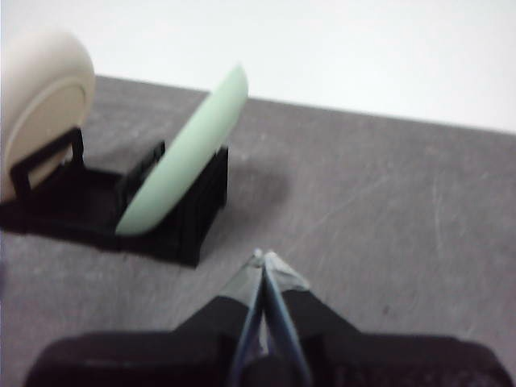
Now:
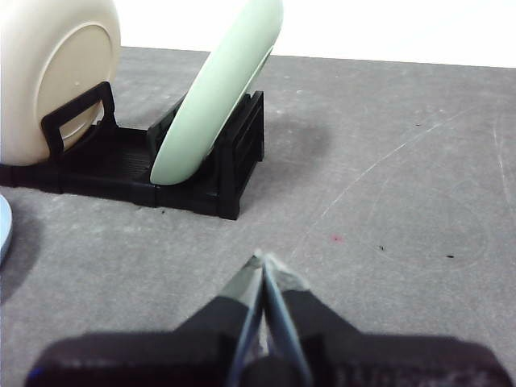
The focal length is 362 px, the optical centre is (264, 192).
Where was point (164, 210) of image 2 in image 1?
[125, 256]
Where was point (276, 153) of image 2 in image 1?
[238, 200]
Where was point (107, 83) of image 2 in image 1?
[78, 129]
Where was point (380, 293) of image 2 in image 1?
hidden
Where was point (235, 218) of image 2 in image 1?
[195, 267]
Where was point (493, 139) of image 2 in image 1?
[432, 196]
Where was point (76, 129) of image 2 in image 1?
[44, 171]
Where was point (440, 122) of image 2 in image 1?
[389, 175]
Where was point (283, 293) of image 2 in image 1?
on the gripper
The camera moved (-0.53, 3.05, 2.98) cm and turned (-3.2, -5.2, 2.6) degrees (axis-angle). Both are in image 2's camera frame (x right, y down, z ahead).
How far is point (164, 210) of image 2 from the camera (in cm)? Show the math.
Same point in image 1: (125, 256)
Lens distortion: small
Without the rotation = (125, 256) rotated by (3.2, 5.2, -2.6) degrees = (165, 239)
Disparity in y = 239 - 210 = 29 px
Pixels from centre = 239 - 192 = 47 px
Depth = (focal length × move down - pixels from centre × move ahead) / disparity = (362 × 3.05 - 47 × 2.98) / 29 = (1104.1 - 140.06) / 29 = 964.04 / 29 = 33.2 cm
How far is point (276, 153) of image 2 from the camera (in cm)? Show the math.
Same point in image 1: (238, 200)
Lens distortion: small
Without the rotation = (238, 200) rotated by (3.2, 5.2, -2.6) degrees = (271, 180)
Disparity in y = 180 - 153 = 27 px
Pixels from centre = 180 - 192 = -12 px
Depth = (focal length × move down - pixels from centre × move ahead) / disparity = (362 × 3.05 - (-12) × 2.98) / 27 = (1104.1 - (-35.76)) / 27 = 1139.86 / 27 = 42.2 cm
